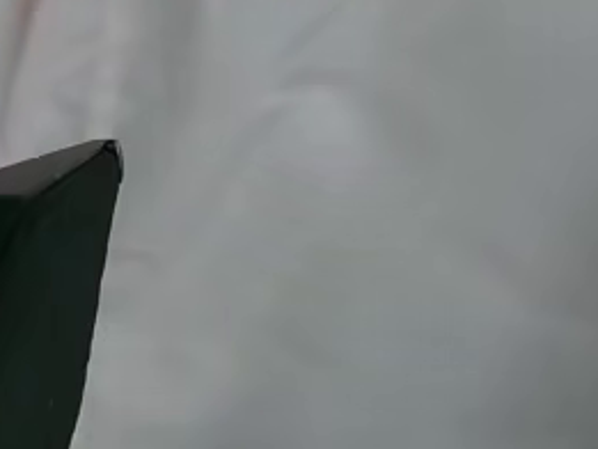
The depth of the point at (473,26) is 18.7 cm.
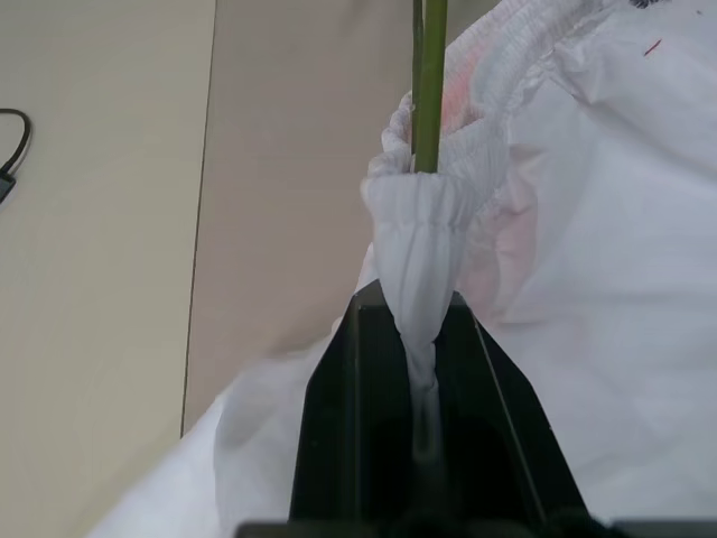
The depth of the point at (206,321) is 24.9 cm.
